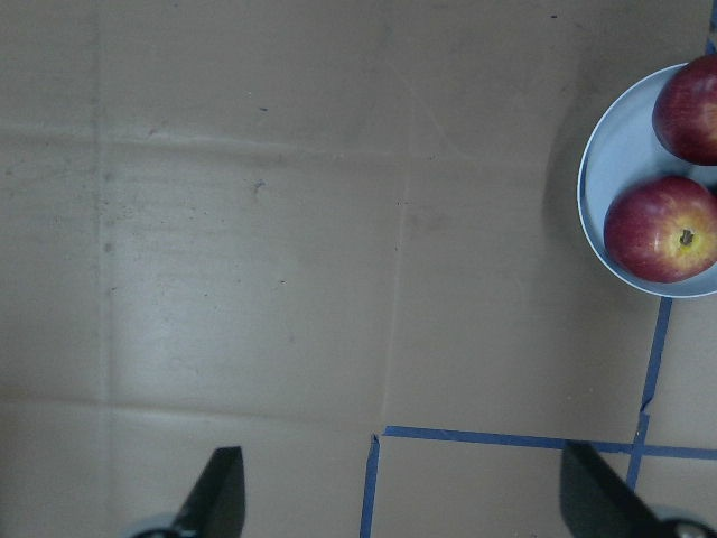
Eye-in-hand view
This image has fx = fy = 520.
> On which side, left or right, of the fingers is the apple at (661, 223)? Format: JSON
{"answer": "right"}
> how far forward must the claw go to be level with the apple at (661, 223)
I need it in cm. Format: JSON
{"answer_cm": 21.2}
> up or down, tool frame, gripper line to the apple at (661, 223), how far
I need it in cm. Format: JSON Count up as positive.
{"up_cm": 6.9}
